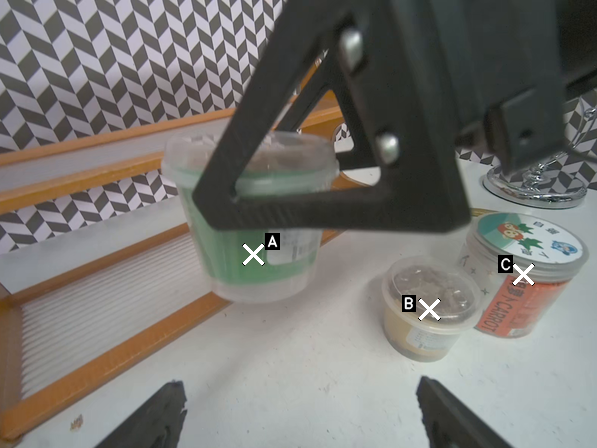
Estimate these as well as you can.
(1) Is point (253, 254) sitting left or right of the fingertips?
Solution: left
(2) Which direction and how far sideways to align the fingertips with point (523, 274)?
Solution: right 19.6 centimeters
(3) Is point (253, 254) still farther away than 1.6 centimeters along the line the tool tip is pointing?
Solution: yes
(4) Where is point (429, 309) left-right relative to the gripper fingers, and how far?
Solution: right 11.7 centimeters
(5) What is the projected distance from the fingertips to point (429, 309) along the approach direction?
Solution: 9.5 centimeters
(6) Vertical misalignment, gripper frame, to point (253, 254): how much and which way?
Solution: up 3.0 centimeters
